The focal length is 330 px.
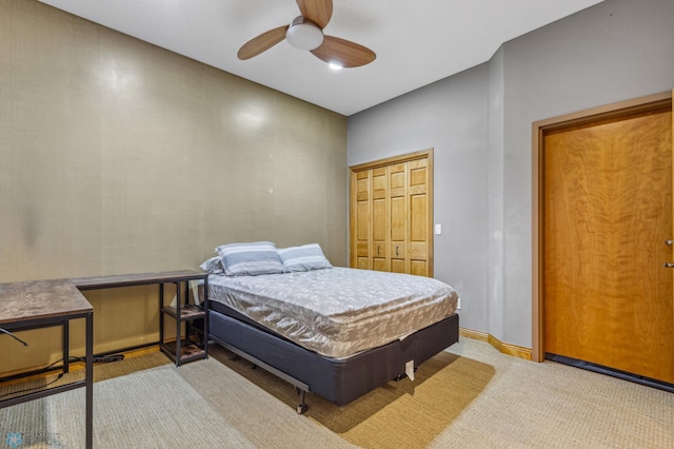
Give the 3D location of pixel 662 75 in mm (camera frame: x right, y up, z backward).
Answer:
(2361, 1080, -2363)

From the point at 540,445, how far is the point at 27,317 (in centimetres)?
259

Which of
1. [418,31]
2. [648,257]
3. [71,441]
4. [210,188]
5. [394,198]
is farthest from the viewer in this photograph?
[394,198]

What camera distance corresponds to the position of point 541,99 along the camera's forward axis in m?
2.94

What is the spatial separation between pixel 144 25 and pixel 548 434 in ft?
14.0

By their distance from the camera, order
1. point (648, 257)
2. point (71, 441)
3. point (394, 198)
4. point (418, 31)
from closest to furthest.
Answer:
point (71, 441), point (648, 257), point (418, 31), point (394, 198)

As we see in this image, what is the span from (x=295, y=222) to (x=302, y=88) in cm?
172

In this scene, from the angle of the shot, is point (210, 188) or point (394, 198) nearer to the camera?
point (210, 188)

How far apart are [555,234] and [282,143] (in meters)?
3.20

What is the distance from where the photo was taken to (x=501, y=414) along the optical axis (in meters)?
2.06

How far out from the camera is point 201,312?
2988mm

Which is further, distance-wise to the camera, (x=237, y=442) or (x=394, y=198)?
(x=394, y=198)

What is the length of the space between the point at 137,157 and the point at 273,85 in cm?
183

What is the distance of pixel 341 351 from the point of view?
1918 mm

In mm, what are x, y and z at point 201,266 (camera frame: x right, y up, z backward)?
(-1420, -437, -3424)

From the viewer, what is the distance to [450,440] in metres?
1.81

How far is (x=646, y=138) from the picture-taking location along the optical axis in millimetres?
2510

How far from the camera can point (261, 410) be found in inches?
82.9

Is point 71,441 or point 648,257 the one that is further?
point 648,257

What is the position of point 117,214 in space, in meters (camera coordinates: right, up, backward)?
(-1.99, 0.09, -2.96)

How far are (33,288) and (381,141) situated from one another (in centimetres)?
390

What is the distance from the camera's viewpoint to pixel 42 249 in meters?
2.61

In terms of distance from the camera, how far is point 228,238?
3.72m
